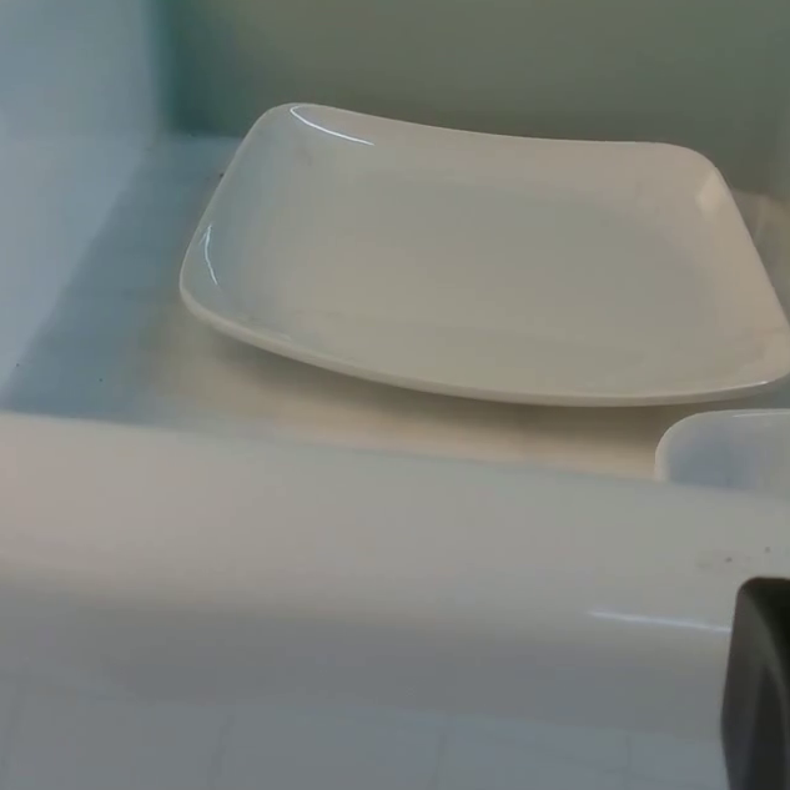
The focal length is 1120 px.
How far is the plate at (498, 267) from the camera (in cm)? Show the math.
Real span ~ 22.9 cm
Edge pixels: (196, 229), (774, 294)
Span in the image = sqrt((774 - 196)**2 + (294 - 229)**2) = 582 px
Distance from the camera = focal length * real span / span in the image = 1120 * 22.9 / 582 = 44.1 cm
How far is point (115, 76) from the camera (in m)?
0.484
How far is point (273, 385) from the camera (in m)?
0.392
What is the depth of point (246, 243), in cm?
45.3
